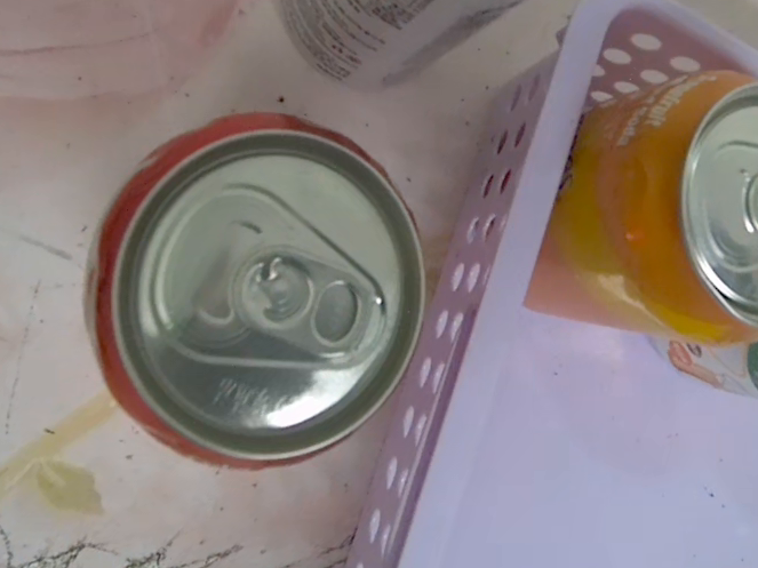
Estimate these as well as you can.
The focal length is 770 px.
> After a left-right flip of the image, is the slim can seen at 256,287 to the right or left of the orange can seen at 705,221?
Right.
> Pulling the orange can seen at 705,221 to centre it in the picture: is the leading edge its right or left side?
Left.
